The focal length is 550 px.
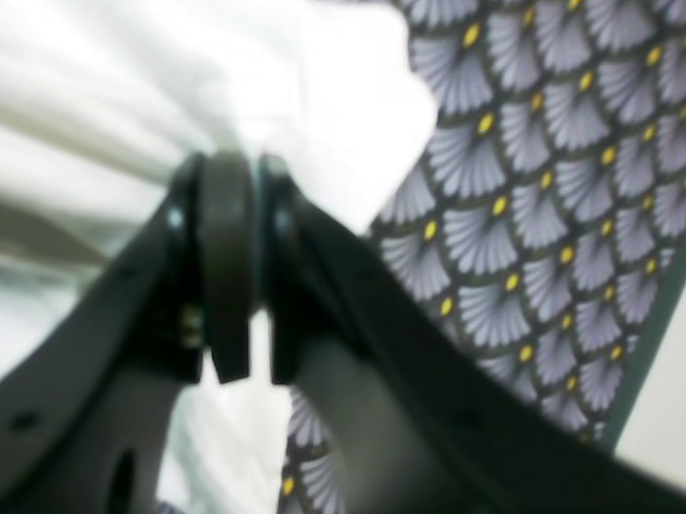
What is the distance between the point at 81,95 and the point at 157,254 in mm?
54

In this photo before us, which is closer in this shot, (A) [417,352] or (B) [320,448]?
(A) [417,352]

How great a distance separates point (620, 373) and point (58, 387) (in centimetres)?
25.2

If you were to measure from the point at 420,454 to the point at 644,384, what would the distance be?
0.244 m

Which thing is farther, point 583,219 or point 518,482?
point 583,219

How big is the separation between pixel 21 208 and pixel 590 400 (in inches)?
9.21

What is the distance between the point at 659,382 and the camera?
0.274 meters

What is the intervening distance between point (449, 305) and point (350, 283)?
0.423 feet

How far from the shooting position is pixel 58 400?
57 millimetres

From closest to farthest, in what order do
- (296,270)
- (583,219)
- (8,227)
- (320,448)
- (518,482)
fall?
(518,482) < (296,270) < (8,227) < (320,448) < (583,219)

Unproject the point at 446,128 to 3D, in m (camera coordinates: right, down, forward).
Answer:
(0.033, -0.043, 0.189)

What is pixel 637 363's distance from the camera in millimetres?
263

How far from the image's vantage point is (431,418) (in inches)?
2.39

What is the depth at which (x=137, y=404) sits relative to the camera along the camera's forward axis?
0.245 feet

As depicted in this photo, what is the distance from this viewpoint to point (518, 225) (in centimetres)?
21.2

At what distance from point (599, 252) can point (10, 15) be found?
221mm

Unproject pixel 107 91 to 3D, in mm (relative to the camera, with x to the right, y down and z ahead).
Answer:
(-53, -37, 115)

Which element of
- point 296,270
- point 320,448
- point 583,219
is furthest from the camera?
point 583,219

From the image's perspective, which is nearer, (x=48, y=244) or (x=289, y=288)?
(x=289, y=288)

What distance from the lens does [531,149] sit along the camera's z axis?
207mm

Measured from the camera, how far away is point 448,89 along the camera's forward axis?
7.32 inches

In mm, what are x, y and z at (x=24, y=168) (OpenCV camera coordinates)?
(-71, -20, 112)

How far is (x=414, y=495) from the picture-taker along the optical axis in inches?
2.49
